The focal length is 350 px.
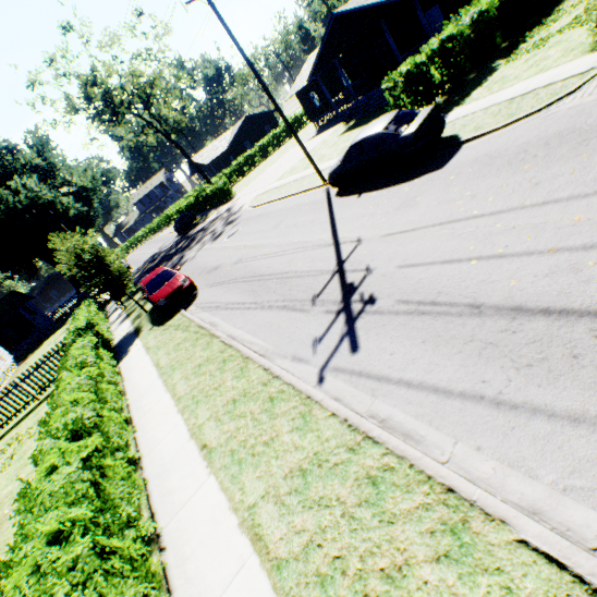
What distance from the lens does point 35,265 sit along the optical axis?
4848 cm

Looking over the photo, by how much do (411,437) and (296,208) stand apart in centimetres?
1369

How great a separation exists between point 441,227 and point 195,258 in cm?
1793

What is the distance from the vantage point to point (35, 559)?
4143 mm

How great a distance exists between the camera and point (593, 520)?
3.01m

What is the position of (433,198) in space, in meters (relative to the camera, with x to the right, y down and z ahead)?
(3.44, -2.58, 8.89)

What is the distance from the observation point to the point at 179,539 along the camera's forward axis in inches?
209

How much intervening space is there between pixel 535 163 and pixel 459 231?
2.25m

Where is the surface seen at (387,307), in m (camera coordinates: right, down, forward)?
(1.67, 0.15, 6.67)

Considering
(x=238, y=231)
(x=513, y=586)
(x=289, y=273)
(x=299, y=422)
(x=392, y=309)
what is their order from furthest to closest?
(x=238, y=231) > (x=289, y=273) > (x=392, y=309) > (x=299, y=422) > (x=513, y=586)

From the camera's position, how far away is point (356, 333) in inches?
261

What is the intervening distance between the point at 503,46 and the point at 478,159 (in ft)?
41.9

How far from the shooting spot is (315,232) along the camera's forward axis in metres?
12.3

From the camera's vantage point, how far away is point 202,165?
5626 centimetres

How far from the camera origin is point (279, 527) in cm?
449

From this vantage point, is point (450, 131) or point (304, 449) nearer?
point (304, 449)

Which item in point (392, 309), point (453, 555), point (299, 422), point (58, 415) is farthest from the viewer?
point (58, 415)

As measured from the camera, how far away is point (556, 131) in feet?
25.5

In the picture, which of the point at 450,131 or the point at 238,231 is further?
the point at 238,231

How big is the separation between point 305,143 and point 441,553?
37.2 metres

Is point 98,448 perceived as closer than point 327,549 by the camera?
No

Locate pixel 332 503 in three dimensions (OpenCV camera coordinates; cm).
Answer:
(40, 242, 430)

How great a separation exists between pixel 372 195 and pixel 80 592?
11.4m
